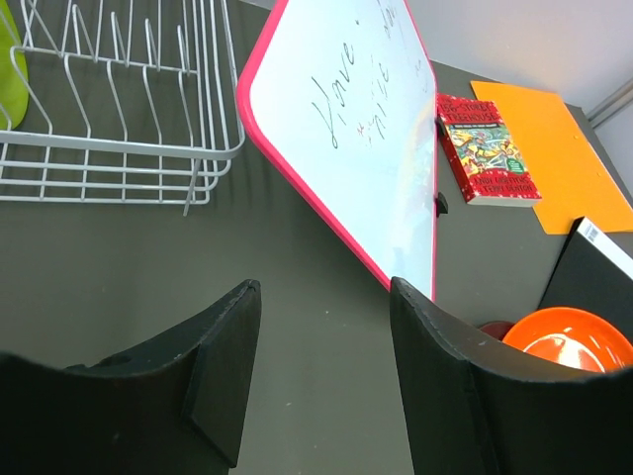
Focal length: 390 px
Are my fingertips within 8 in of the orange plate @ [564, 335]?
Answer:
nope
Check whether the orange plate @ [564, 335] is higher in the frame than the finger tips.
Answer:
nope
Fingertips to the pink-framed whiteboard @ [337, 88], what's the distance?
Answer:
approximately 19.5 cm
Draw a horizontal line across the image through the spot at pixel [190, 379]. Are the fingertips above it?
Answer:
yep
